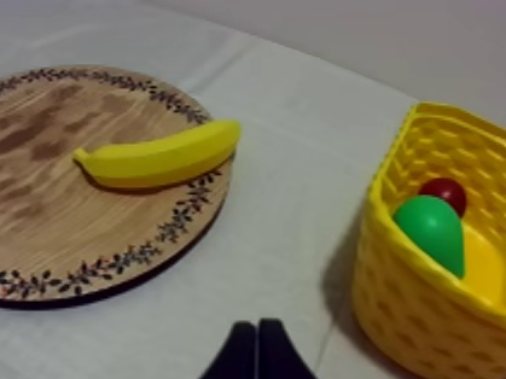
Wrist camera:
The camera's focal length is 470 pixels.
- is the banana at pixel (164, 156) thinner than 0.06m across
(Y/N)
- Y
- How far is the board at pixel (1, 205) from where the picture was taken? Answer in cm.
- 31.9cm
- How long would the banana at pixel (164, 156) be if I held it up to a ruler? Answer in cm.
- 12.3cm
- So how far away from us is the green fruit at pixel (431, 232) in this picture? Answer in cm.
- 33.8cm
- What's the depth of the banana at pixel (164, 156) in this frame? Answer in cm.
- 34.3cm
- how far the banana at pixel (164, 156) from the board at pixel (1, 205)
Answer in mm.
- 136mm
